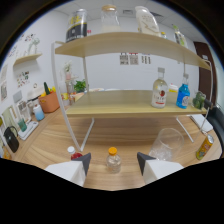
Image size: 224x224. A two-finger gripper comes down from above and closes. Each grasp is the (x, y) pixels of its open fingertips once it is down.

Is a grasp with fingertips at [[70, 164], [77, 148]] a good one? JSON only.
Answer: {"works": true}

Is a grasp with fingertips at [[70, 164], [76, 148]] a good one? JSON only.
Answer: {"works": true}

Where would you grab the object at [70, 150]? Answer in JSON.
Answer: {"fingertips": [[67, 155], [83, 157]]}

